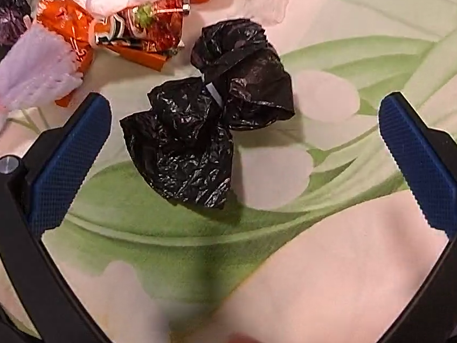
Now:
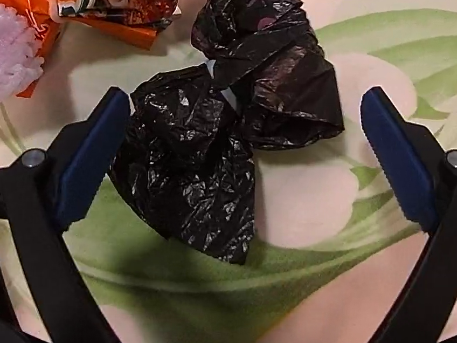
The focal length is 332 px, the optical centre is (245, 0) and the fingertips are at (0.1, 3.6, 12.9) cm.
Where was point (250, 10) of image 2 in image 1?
[229, 36]
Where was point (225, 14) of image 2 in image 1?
[213, 40]
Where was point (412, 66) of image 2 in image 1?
[358, 78]
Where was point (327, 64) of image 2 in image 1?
[285, 73]
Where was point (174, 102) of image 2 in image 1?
[177, 97]
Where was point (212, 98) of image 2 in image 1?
[204, 95]
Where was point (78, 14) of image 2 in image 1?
[110, 42]
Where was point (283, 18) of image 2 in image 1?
[250, 39]
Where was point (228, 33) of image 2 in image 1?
[215, 53]
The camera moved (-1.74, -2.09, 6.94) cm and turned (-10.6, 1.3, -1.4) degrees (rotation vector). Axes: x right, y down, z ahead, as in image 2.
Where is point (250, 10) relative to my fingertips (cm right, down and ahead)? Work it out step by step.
In image 1: (229, 36)
Lens distortion: small
With the camera's turn undone = (229, 36) rotated by (10.6, -1.3, 1.4) degrees = (221, -26)
Shift in y = -26 - 10 = -36 px
Pixels from centre = -26 - 0 = -26 px
Depth = (focal length × move down - pixels from centre × move ahead) / shift = (332 × (-2.09) - (-26) × 6.94) / (-36) = (-693.88 - (-180.44)) / (-36) = -513.44 / (-36) = 14.3 cm
Right of the camera = (x - centre x) × depth / focal length = (250 - 245) × 14.3 / 332 = 0.2 cm
Down from the camera = (y - centre y) × depth / focal length = (10 - 0) × 14.3 / 332 = 0.4 cm
Offset = (right, down, depth) - fingertips = (0.2, 0.4, 14.3) - (0.1, 3.6, 12.9) = (0.1, -3.2, 1.4) cm
If I closed now, would that point be between the fingertips? no
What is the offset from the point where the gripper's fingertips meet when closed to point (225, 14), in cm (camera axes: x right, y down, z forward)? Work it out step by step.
In image 1: (213, 40)
Lens distortion: small
With the camera's turn undone = (213, 40) rotated by (10.6, -1.3, 1.4) degrees = (205, -23)
Shift in y = -23 - 14 = -37 px
Pixels from centre = -23 - 0 = -23 px
Depth = (focal length × move down - pixels from centre × move ahead) / shift = (332 × (-2.09) - (-23) × 6.94) / (-37) = (-693.88 - (-159.62)) / (-37) = -534.26 / (-37) = 14.4 cm
Right of the camera = (x - centre x) × depth / focal length = (225 - 245) × 14.4 / 332 = -0.9 cm
Down from the camera = (y - centre y) × depth / focal length = (14 - 0) × 14.4 / 332 = 0.6 cm
Offset = (right, down, depth) - fingertips = (-0.9, 0.6, 14.4) - (0.1, 3.6, 12.9) = (-1.0, -3.0, 1.5) cm
If I closed now, would that point be between the fingertips? no
